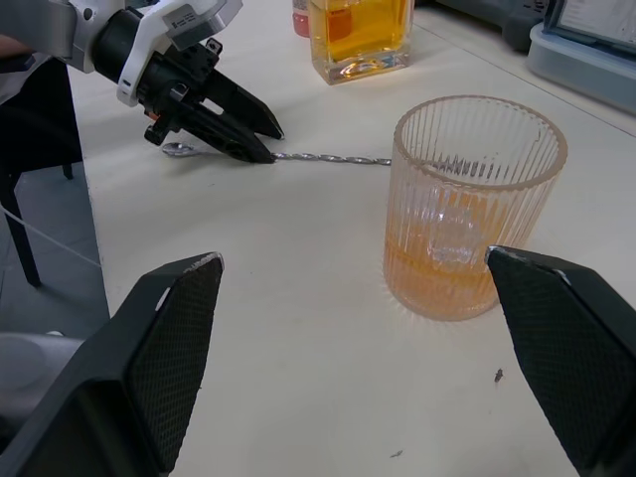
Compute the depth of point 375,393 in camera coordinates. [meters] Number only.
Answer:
0.180
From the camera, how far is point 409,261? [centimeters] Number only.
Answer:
18.7
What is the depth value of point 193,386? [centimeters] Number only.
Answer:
8.2
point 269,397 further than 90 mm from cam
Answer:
yep
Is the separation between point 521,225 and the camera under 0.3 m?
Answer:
yep
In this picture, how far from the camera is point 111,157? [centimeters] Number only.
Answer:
31.4
